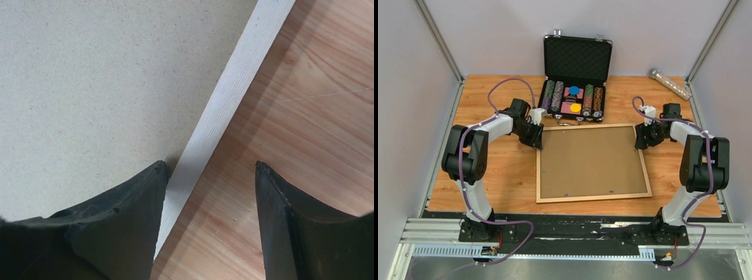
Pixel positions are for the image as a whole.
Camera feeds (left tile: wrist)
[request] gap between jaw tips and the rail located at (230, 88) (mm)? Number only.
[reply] 49
